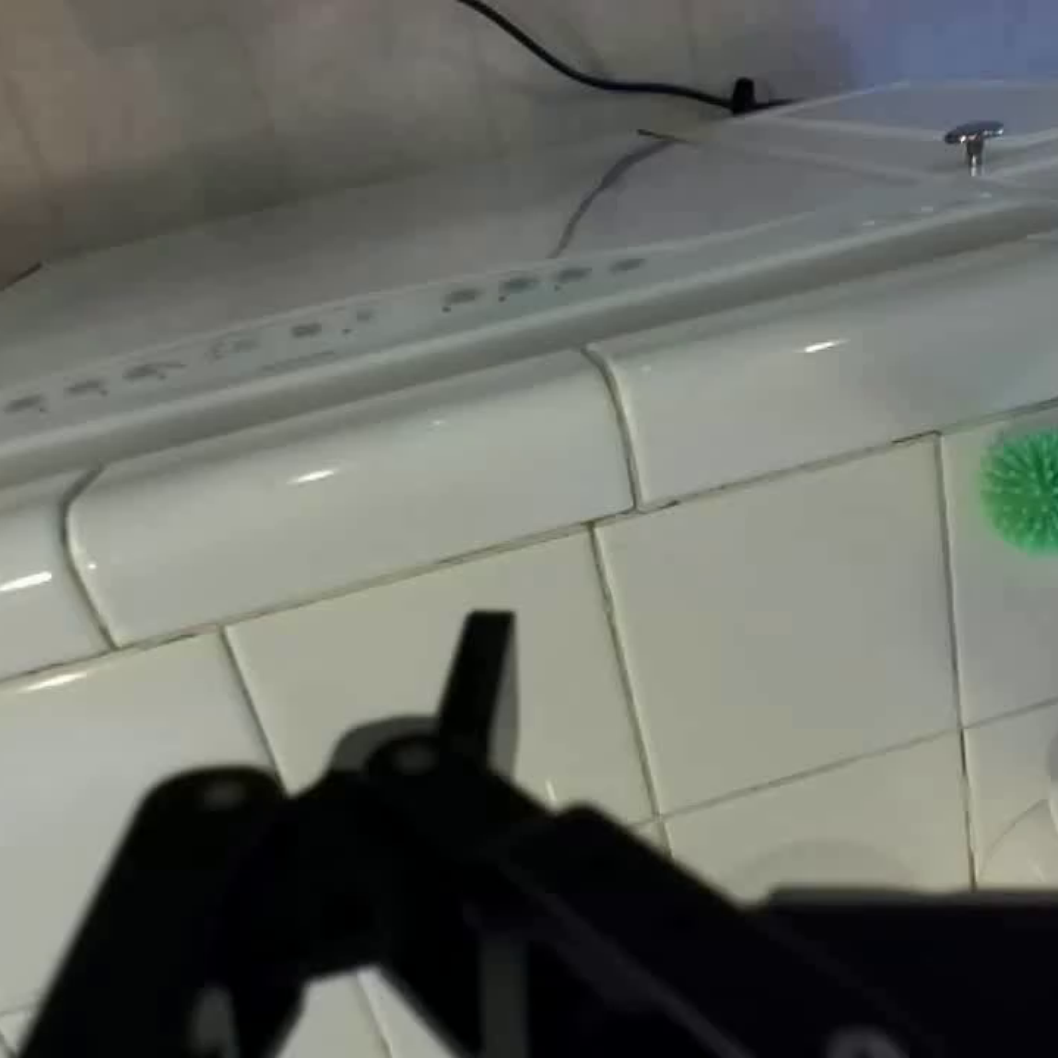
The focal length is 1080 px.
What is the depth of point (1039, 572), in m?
0.360
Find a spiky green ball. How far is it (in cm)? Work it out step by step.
Location: (1049, 490)
Edges: (1049, 429), (1049, 553)
Apparent span = 553 − 429 = 124 px
Real span ≈ 3.7 cm
Distance from the camera = focal length × real span ÷ apparent span = 1080 × 3.7 ÷ 124 = 32.2 cm
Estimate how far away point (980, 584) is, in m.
0.357
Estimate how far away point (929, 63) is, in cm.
116.1
